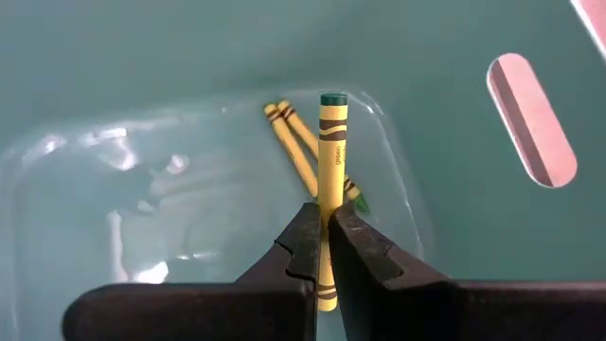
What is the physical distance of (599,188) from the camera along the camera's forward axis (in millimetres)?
110

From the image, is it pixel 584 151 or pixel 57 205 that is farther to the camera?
pixel 57 205

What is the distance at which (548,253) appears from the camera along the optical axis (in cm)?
12.7

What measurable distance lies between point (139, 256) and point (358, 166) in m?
0.140

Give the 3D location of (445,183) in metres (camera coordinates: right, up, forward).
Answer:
(0.080, -0.009, 0.172)

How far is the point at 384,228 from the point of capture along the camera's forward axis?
19.5 cm

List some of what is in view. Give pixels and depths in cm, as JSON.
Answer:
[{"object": "yellow-green crayon", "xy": [330, 180], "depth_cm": 9.6}]

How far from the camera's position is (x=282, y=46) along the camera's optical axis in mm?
162

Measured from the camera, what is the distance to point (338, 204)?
0.099 metres

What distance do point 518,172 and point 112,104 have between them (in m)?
0.208

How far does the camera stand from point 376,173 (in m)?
0.203

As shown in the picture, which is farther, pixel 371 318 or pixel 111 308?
pixel 371 318

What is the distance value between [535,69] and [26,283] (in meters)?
0.255

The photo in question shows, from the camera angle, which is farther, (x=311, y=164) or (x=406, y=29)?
(x=311, y=164)

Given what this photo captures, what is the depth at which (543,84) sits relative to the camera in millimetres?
119

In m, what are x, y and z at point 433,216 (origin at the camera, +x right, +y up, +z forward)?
(0.080, -0.029, 0.186)

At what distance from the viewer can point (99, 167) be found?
0.177 metres

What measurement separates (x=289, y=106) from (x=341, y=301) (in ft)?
0.458
